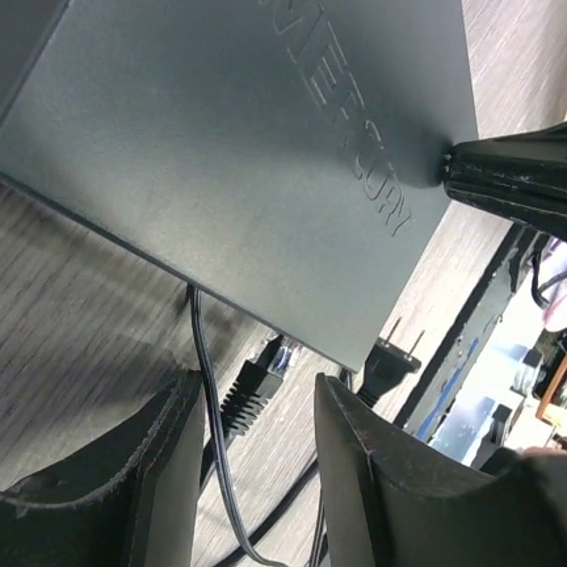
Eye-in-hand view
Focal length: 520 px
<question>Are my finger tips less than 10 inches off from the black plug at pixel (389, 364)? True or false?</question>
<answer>True</answer>
